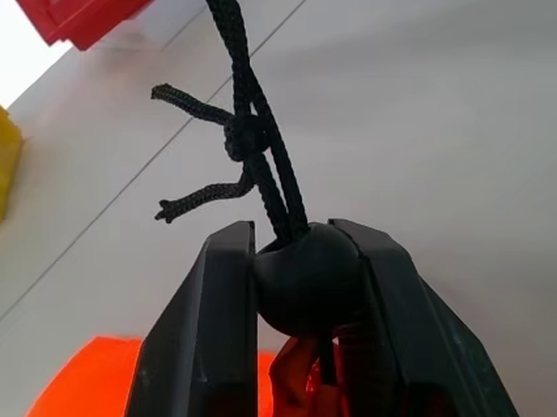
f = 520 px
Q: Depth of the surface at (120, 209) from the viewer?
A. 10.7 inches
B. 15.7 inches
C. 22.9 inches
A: A
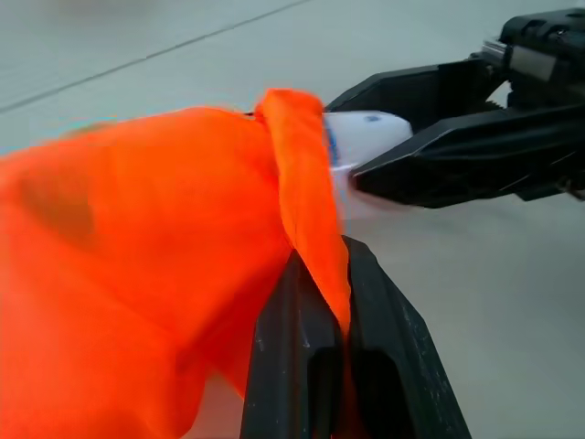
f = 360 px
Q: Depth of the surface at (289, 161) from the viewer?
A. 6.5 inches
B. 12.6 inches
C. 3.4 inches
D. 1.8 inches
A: C
